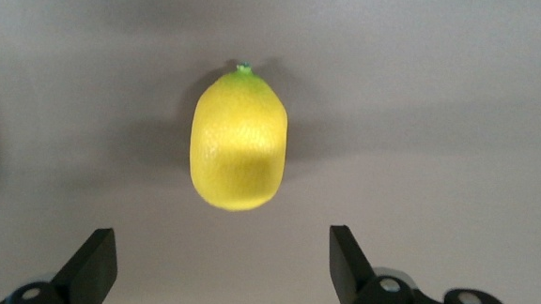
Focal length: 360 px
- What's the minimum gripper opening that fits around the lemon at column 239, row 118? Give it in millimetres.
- approx. 54 mm
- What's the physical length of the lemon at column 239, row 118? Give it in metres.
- approx. 0.087 m
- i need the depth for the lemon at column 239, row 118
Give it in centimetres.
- approx. 19.4 cm
